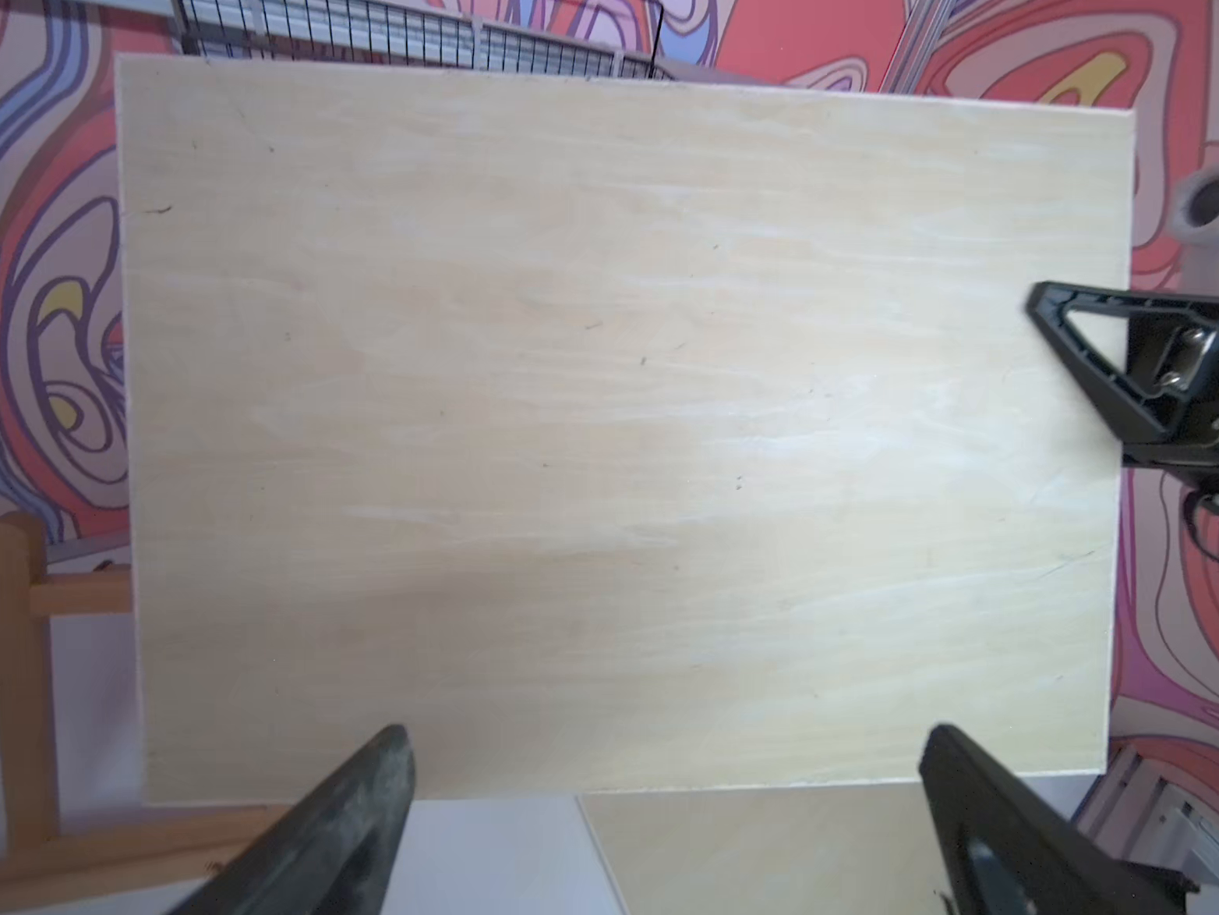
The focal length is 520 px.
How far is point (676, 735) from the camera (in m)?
0.24
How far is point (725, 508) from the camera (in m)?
0.24
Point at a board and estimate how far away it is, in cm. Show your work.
Location: (626, 473)
Edges: (129, 429), (1105, 429)
Apparent size = 1105 - 129 = 976 px
True size ~ 42.9 cm
Depth = focal length * true size / apparent size = 520 * 42.9 / 976 = 22.9 cm
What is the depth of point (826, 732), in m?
0.24
